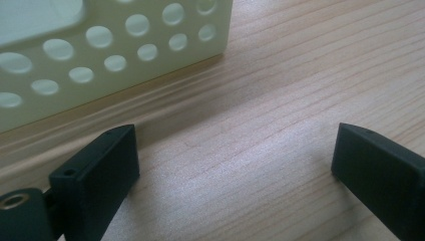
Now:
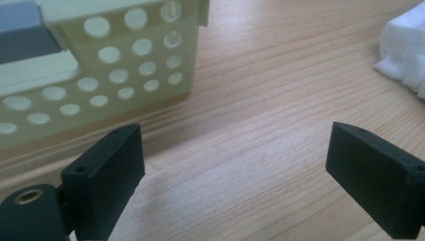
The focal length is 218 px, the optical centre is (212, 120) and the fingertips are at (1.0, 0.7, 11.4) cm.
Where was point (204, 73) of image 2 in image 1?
[240, 32]
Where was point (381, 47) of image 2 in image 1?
out of view
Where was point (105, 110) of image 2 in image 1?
[125, 77]
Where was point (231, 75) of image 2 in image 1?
[271, 33]
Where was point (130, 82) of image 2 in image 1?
[152, 36]
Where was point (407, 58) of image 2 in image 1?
out of view
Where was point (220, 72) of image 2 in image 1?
[257, 30]
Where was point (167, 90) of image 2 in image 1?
[198, 50]
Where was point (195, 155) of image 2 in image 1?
[237, 127]
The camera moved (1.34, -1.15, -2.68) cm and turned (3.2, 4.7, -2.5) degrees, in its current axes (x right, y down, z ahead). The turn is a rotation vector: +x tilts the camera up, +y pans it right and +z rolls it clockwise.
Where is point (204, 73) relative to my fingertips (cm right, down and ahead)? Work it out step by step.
Match in image 1: (240, 32)
Lens distortion: small
With the camera's turn undone = (240, 32) rotated by (-3.2, -4.7, 2.5) degrees = (225, 47)
Shift in y = 47 - 73 = -26 px
Pixels from centre = 47 - 120 = -73 px
Depth = (focal length * move down - pixels from centre * move ahead) / shift = (218 * (-1.15) - (-73) * (-2.68)) / (-26) = (-250.7 - 195.64) / (-26) = -446.34 / (-26) = 17.2 cm
Right of the camera = (x - centre x) * depth / focal length = (204 - 212) * 17.2 / 218 = -0.6 cm
Down from the camera = (y - centre y) * depth / focal length = (73 - 120) * 17.2 / 218 = -3.7 cm
Offset = (right, down, depth) - fingertips = (-0.6, -3.7, 17.2) - (1.0, 0.7, 11.4) = (-1.6, -4.4, 5.8) cm
Between the fingers? no
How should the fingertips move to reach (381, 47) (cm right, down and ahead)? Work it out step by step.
Match in image 1: out of view, so can't triangulate
Estimated depth ~ 18.8 cm
Right of the camera ~ 14.7 cm
Down from the camera ~ -6.4 cm
Offset = (right, down, depth) - fingertips = (14.7, -6.4, 18.8) - (1.0, 0.7, 11.4) = (13.7, -7.1, 7.4) cm
Between the fingers? no
